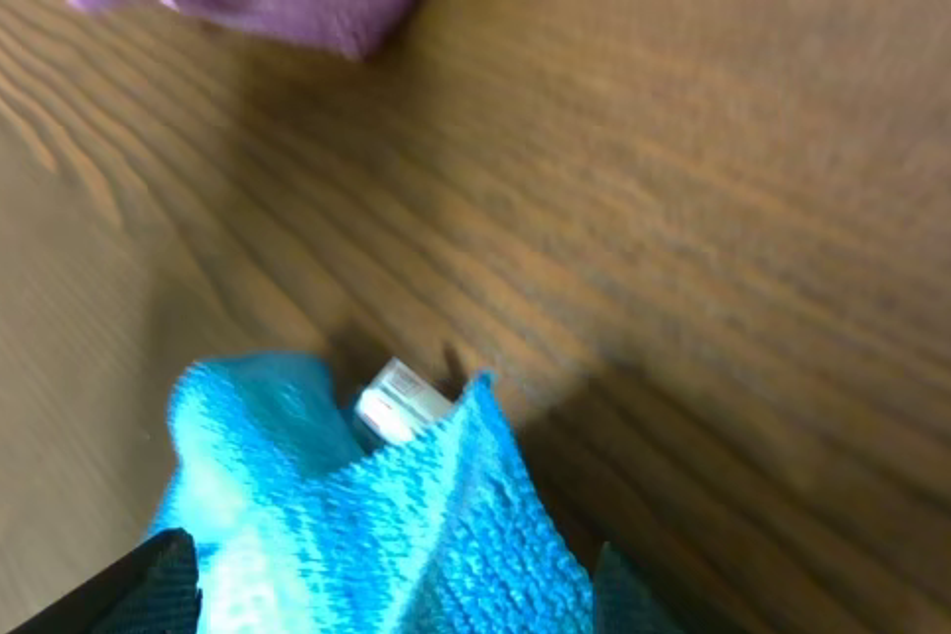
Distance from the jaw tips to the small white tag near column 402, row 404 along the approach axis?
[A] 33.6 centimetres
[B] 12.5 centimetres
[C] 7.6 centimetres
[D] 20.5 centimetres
C
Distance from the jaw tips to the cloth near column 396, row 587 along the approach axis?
2.5 centimetres
